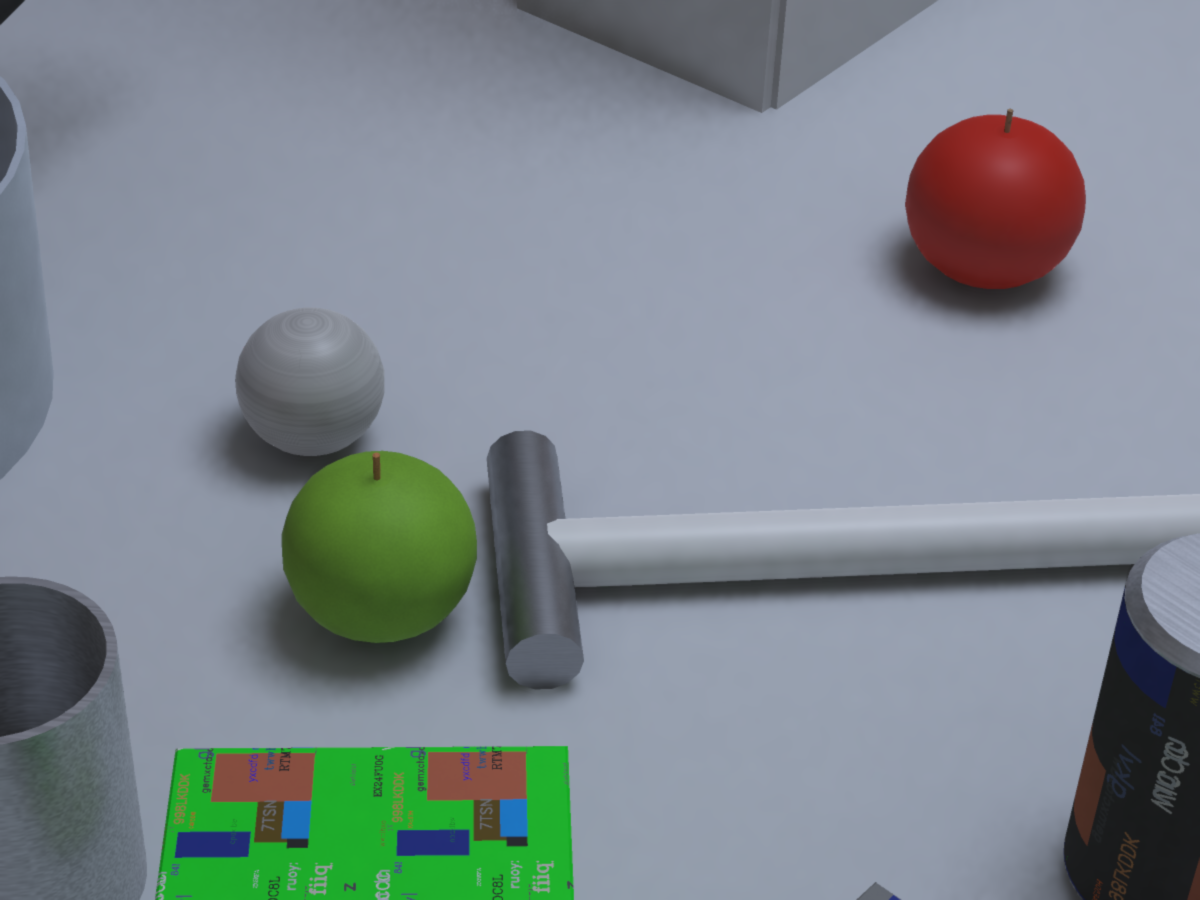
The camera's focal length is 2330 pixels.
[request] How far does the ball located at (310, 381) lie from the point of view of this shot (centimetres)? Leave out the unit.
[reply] 86.4
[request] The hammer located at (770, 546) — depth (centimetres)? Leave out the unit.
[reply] 83.9
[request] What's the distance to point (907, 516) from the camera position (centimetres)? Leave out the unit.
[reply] 84.7
